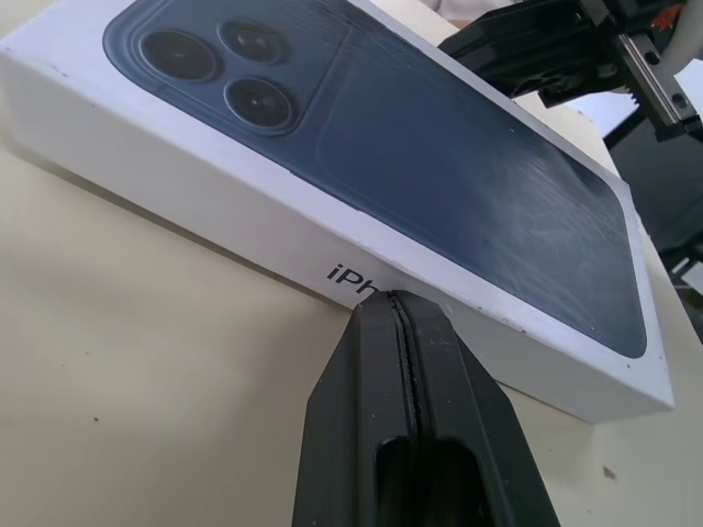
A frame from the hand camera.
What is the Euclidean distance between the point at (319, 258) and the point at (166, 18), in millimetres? 62
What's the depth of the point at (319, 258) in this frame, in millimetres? 92
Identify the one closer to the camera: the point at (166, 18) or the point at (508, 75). point at (166, 18)
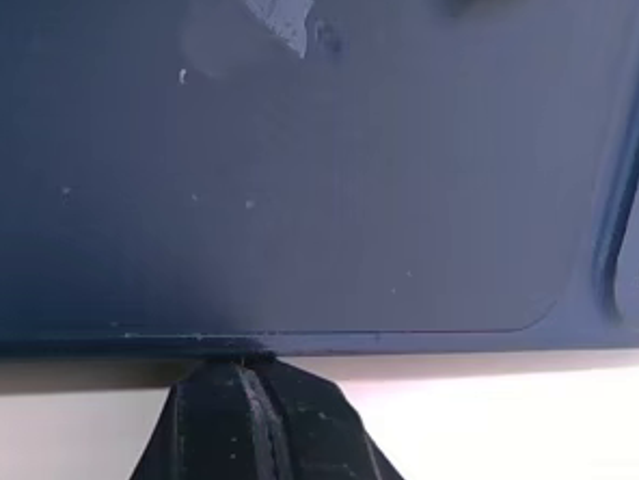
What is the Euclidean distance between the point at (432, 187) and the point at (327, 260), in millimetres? 17
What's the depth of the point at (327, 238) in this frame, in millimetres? 100
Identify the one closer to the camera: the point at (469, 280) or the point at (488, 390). point at (469, 280)
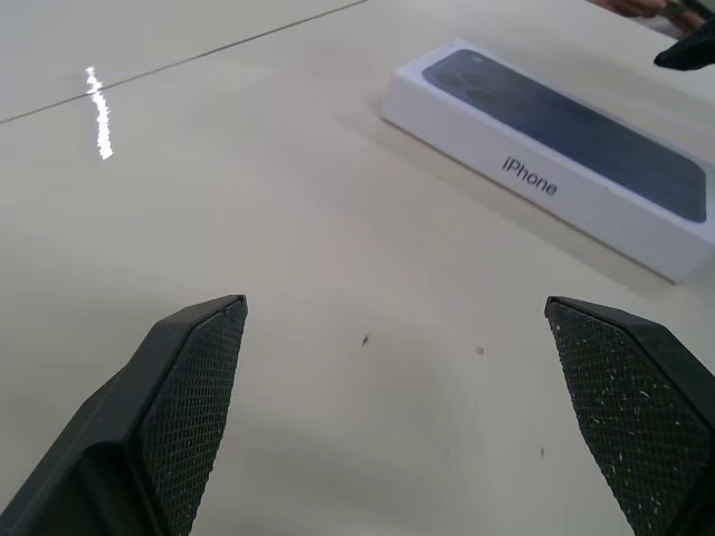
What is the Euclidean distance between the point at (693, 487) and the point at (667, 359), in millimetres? 18
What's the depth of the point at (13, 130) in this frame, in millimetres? 181
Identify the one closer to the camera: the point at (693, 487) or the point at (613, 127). point at (693, 487)
